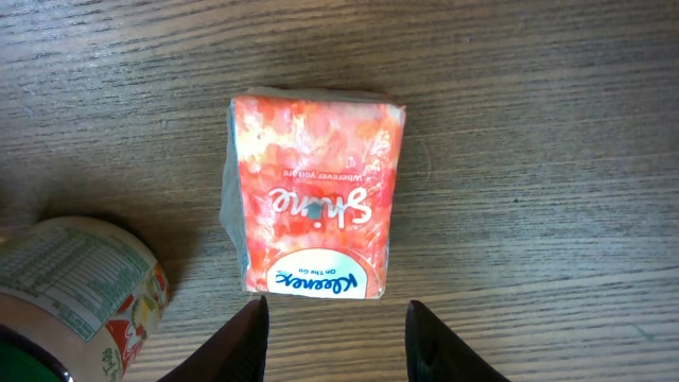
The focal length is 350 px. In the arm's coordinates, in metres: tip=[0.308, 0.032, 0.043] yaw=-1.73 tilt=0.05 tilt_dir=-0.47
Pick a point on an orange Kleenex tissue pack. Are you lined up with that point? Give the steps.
Orange Kleenex tissue pack: at (314, 191)
Spot straight below the gripper: (335, 279)
Gap right in the image ≈ -0.006 m
Gap up in the image ≈ 0.030 m
Image right, in the arm's axes = (cos(yaw), sin(yaw)) = (cos(-1.73), sin(-1.73)) = (-0.159, -0.987)
Image up, in the arm's axes = (-sin(yaw), cos(yaw)) = (0.987, -0.159)
Move = gap right × image right + gap up × image up = -0.006 × (-0.159, -0.987) + 0.030 × (0.987, -0.159) = (0.031, 0.001) m
New position = tip + move = (0.308, 0.032) + (0.031, 0.001) = (0.339, 0.033) m
Distance to move = √(0.031² + 0.001²) = 0.031 m
Lined up (within 0.02 m)? 0.031 ≥ 0.02, so no
